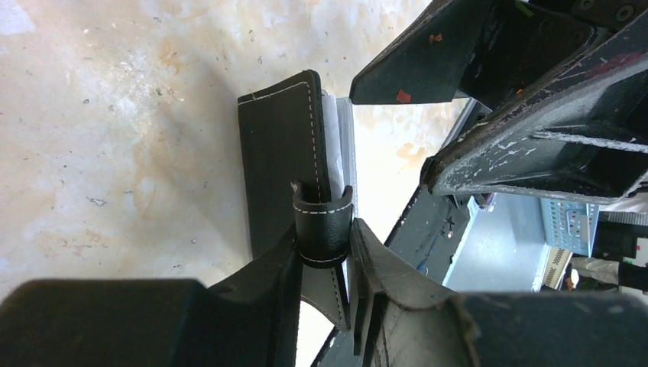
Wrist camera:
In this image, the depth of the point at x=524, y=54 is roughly 6 in.
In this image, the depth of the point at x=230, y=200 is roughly 7 in.
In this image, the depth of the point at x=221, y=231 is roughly 7 in.
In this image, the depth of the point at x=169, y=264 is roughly 6 in.
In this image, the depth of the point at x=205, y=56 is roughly 6 in.
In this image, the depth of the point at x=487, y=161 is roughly 4 in.
